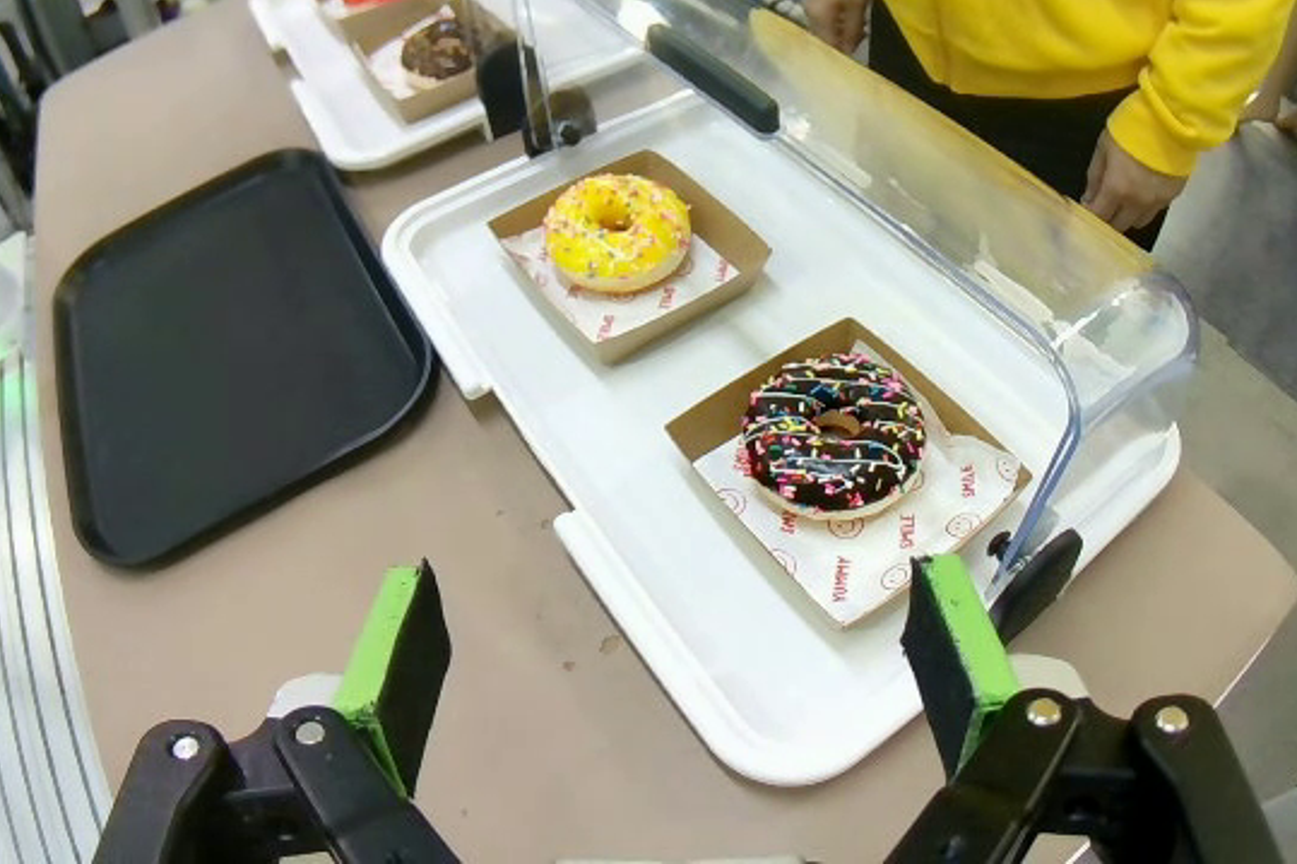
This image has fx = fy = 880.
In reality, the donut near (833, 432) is 9 cm wide.
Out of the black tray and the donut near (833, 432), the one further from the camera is the black tray.
